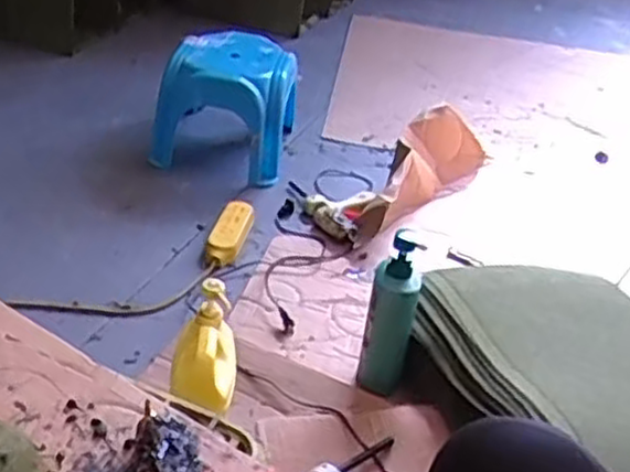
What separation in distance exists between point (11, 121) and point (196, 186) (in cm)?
44.5

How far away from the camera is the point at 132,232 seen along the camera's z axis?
1472 mm

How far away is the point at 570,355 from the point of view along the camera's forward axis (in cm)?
114.0

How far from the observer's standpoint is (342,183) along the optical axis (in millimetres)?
1759

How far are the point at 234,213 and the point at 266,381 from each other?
430 mm

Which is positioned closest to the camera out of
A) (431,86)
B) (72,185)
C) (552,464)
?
(552,464)

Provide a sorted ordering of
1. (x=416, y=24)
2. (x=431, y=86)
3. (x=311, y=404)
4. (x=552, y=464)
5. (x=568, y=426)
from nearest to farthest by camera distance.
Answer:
(x=552, y=464), (x=568, y=426), (x=311, y=404), (x=431, y=86), (x=416, y=24)

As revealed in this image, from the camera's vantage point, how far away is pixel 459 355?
1159 mm

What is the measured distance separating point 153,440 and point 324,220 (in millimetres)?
1021

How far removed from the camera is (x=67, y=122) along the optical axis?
1788mm

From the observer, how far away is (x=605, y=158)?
2.038 meters

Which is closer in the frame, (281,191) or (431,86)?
(281,191)

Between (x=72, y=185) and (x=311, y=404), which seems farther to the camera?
(x=72, y=185)

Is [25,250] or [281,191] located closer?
[25,250]

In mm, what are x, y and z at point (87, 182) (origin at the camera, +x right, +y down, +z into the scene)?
(-466, -110, 1646)

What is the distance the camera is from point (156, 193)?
1.691m

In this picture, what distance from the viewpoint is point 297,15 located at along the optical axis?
2639 millimetres

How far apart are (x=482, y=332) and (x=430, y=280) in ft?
0.451

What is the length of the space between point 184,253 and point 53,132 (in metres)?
0.524

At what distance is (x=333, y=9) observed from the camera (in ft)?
8.861

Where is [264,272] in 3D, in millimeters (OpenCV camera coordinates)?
(-89, 64, 1428)

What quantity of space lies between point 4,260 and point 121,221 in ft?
0.731

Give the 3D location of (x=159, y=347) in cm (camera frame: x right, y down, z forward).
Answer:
(-23.4, 16.8, 121.8)
